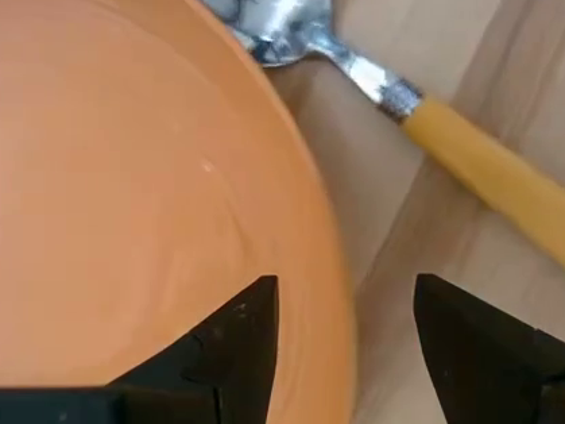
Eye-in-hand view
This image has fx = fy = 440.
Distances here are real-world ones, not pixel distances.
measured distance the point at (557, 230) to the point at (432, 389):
0.07m
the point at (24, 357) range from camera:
0.18m
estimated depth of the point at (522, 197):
0.13m
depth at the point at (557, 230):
0.13m
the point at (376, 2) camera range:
0.13m
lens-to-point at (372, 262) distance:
0.15m
